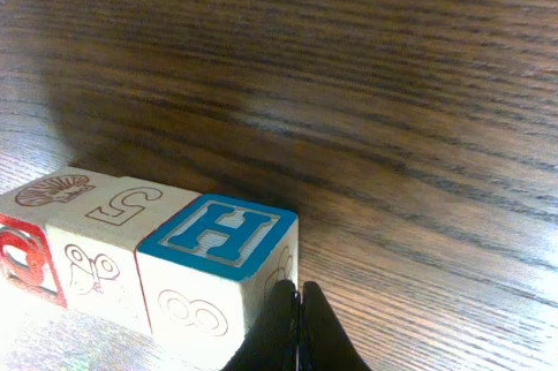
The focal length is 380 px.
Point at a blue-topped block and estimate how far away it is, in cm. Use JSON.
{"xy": [220, 237], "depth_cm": 9.1}
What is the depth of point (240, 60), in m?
0.09
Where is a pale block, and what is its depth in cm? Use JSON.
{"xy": [97, 232], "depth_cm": 9.4}
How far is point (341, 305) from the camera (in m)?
0.11
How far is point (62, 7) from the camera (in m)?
0.11
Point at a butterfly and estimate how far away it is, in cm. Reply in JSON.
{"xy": [97, 269], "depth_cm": 9.5}
